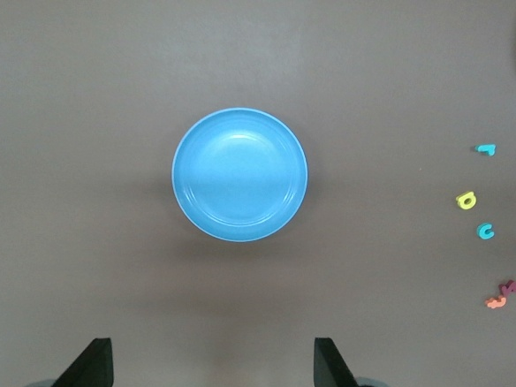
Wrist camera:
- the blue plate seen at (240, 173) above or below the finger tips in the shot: above
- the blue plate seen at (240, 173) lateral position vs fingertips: right by 0.017 m
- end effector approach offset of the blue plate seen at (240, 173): 0.359 m
